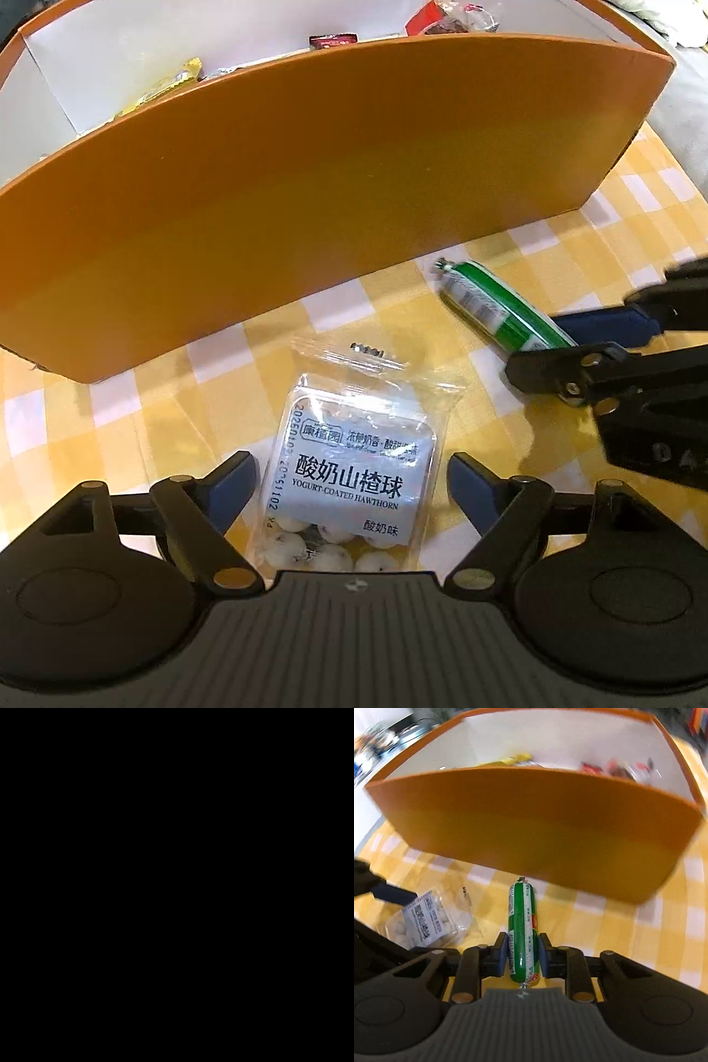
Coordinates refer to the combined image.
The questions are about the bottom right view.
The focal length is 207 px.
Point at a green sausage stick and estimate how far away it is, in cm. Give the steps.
Location: (522, 924)
Endpoints: (507, 933), (538, 932)
Size in the image = sqrt((538 - 507)**2 + (933 - 932)**2) = 31 px
Actual size ~ 2.0 cm
Depth = focal length * actual size / size in the image = 207 * 2.0 / 31 = 13.4 cm
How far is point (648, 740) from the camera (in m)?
0.18
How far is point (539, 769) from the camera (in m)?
0.09
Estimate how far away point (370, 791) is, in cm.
15.4
